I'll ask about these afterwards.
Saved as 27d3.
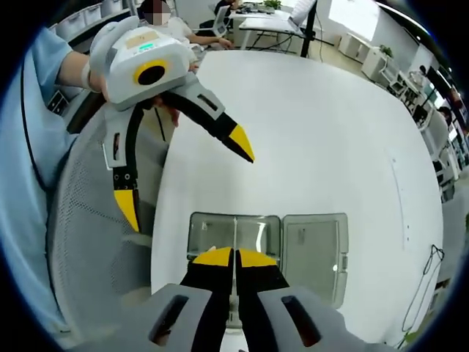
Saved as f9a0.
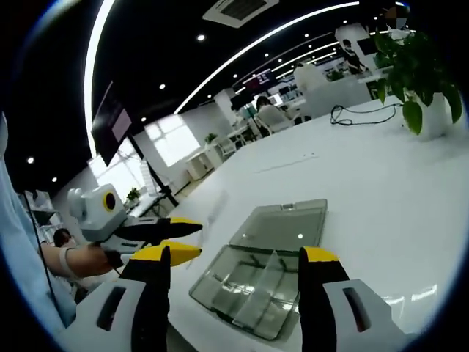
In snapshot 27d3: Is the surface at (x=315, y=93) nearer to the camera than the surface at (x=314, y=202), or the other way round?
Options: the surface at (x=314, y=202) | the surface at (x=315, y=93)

the surface at (x=314, y=202)

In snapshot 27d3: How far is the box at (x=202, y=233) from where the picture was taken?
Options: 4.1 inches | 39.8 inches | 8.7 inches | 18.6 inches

8.7 inches

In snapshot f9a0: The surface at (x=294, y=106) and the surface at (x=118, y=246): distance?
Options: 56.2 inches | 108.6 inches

108.6 inches

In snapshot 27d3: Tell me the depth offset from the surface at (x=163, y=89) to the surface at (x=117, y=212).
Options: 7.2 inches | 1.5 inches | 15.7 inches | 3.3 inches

3.3 inches

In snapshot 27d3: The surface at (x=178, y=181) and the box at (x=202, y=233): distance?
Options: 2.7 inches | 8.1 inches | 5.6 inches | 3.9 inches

3.9 inches

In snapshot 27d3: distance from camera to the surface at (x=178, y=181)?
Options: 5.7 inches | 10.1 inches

10.1 inches

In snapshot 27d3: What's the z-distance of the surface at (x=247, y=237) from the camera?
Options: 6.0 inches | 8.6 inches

8.6 inches

